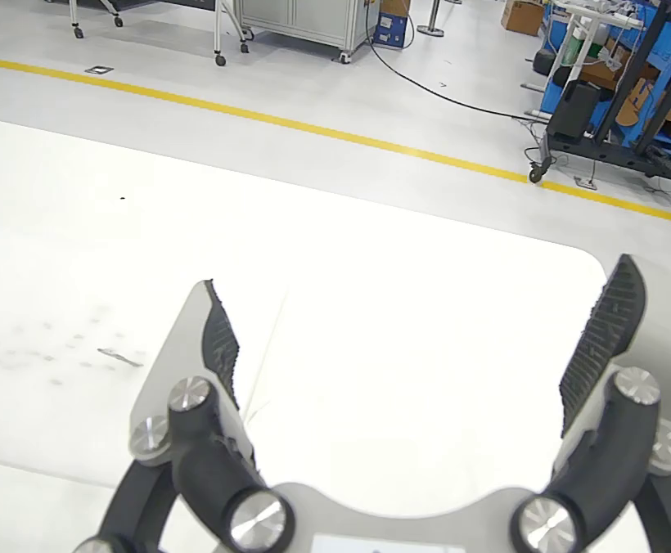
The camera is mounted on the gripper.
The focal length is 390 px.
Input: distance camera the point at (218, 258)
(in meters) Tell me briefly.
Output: Estimated at 0.41 m.
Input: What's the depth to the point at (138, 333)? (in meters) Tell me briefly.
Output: 0.34 m or so.
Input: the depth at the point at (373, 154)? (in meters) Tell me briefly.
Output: Around 1.89 m.
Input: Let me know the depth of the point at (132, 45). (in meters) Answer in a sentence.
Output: I'd say 2.52 m.
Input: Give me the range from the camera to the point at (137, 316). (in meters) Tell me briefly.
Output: Roughly 0.35 m.
